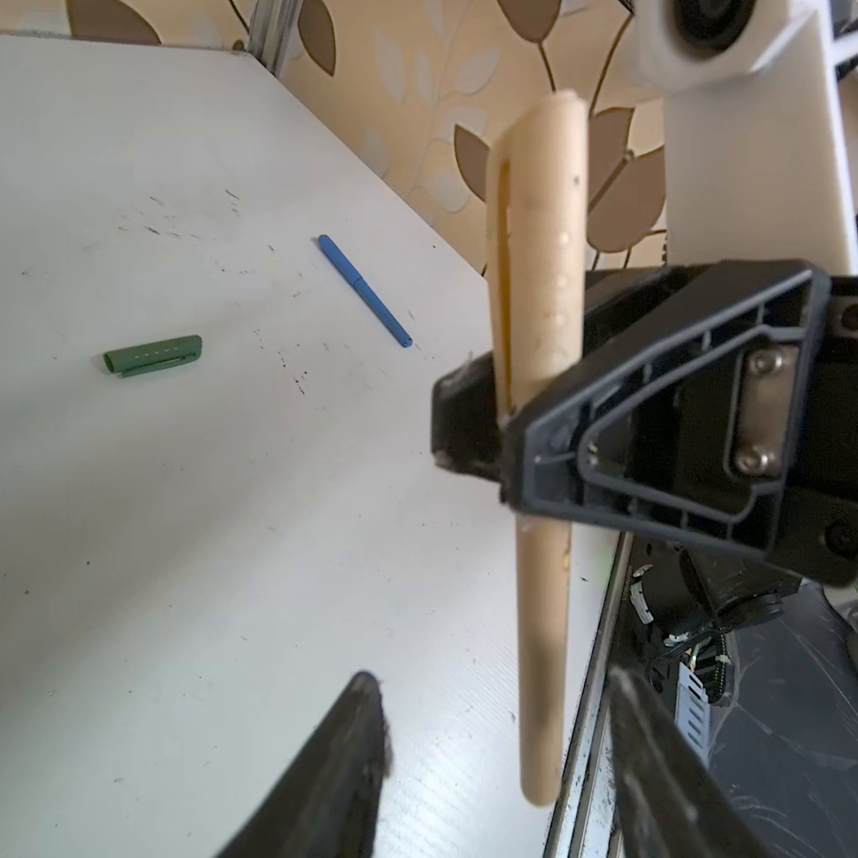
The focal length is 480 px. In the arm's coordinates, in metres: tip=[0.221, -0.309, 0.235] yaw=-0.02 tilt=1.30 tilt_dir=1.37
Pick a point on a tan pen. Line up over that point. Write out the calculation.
Tan pen: at (522, 290)
Going straight down, the gripper lands at: (245, 847)
Error right in the image ~ -0.028 m, ignoring height (the point only appears right of the landing spot because of the viewpoint)
Error up in the image ~ 0.042 m
Image right, in the arm's axes = (cos(yaw), sin(yaw)) = (cos(-0.02), sin(-0.02)) = (1.000, -0.020)
Image up, in the arm's axes = (-sin(yaw), cos(yaw)) = (0.020, 1.000)
Move = error right * image right + error up * image up = -0.028 * (1.000, -0.020) + 0.042 * (0.020, 1.000) = (-0.027, 0.043) m
Target = tip + move = (0.221, -0.309) + (-0.027, 0.043) = (0.194, -0.266) m
Length of the move = sqrt((-0.027)**2 + 0.043**2) = 0.051 m
Lined up before the move (within 0.02 m)? 0.051 >= 0.02, so no
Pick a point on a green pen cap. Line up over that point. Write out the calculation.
Green pen cap: at (140, 359)
Going straight down, the gripper lands at: (245, 847)
Error right in the image ~ -0.146 m
Error up in the image ~ 0.223 m
Image right, in the arm's axes = (cos(yaw), sin(yaw)) = (cos(-0.02), sin(-0.02)) = (1.000, -0.020)
Image up, in the arm's axes = (-sin(yaw), cos(yaw)) = (0.020, 1.000)
Move = error right * image right + error up * image up = -0.146 * (1.000, -0.020) + 0.223 * (0.020, 1.000) = (-0.142, 0.226) m
Target = tip + move = (0.221, -0.309) + (-0.142, 0.226) = (0.079, -0.083) m
Length of the move = sqrt((-0.142)**2 + 0.226**2) = 0.267 m
Lined up before the move (within 0.02 m)? 0.267 >= 0.02, so no
